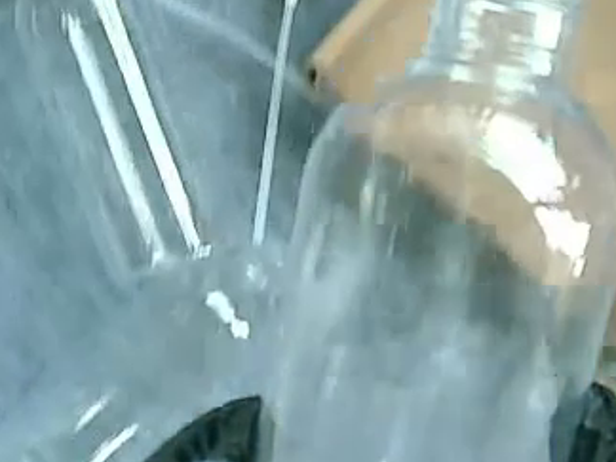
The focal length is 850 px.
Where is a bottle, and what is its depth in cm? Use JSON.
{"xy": [453, 263], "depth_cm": 12.6}
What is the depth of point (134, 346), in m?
0.273
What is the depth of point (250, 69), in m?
0.280
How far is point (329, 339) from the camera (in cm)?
12.9
